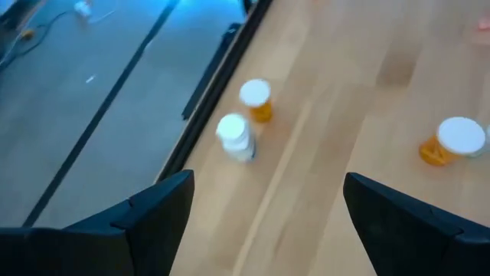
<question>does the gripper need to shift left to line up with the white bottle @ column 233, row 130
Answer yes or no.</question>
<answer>Yes</answer>
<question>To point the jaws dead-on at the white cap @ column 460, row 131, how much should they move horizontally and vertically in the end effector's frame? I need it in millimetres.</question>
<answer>Right by 238 millimetres, down by 33 millimetres</answer>
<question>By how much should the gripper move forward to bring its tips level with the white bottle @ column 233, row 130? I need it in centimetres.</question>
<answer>Approximately 22.1 centimetres</answer>
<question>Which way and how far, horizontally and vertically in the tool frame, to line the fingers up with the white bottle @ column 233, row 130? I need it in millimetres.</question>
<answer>Left by 29 millimetres, down by 47 millimetres</answer>
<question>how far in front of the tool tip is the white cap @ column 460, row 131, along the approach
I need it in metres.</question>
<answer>Approximately 0.176 metres</answer>
